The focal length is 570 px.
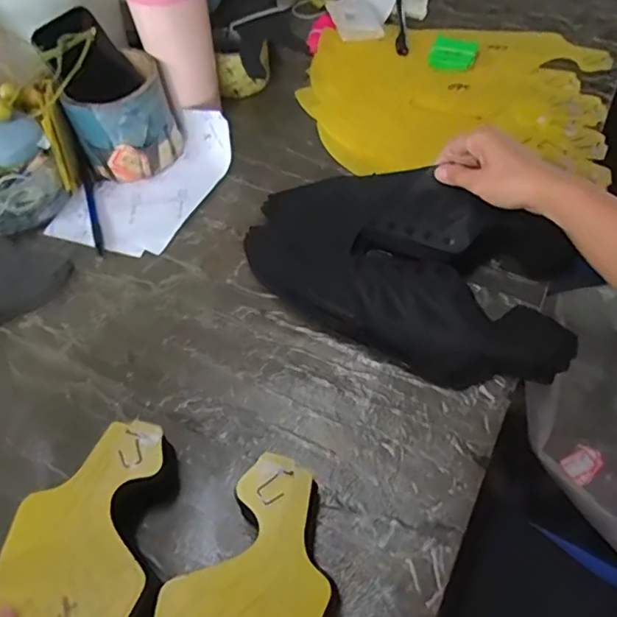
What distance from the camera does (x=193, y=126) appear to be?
68.0 cm

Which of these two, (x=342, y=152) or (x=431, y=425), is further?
(x=342, y=152)

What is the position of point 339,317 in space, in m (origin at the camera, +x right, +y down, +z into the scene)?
(0.029, 0.009, 0.530)

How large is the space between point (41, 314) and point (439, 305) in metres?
0.38

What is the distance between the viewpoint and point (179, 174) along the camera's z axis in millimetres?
658

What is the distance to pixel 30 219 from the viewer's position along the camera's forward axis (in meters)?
0.61

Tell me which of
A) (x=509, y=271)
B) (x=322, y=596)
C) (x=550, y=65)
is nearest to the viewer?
(x=322, y=596)

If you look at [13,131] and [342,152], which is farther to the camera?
[342,152]

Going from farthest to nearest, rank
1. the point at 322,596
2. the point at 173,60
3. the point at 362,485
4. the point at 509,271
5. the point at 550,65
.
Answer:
the point at 550,65 → the point at 173,60 → the point at 509,271 → the point at 362,485 → the point at 322,596

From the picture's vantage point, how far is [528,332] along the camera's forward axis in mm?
504

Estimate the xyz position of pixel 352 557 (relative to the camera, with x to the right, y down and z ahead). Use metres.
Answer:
(0.032, 0.183, 0.420)

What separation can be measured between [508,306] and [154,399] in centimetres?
33.3

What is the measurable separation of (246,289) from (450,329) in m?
0.20

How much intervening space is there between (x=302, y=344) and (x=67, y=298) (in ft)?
0.79

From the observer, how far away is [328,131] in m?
0.69

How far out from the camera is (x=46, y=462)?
47.4 centimetres

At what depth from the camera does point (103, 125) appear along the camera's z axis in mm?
594

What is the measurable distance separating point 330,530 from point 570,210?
0.32 metres

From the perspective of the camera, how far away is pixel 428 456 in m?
0.46

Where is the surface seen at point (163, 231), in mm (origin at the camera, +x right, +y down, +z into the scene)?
(-155, -83, 613)

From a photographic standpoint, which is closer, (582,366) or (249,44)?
(249,44)

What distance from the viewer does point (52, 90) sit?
1.941 feet
